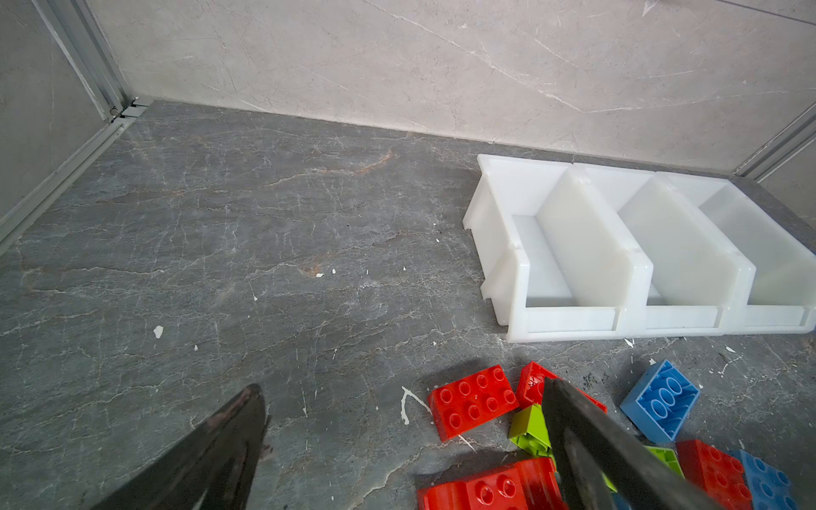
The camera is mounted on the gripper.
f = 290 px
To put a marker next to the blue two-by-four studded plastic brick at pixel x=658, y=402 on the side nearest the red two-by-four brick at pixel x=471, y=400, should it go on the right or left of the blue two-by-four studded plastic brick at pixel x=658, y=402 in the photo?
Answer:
Left.
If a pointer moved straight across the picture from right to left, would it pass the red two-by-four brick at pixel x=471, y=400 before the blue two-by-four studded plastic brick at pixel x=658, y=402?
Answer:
No.
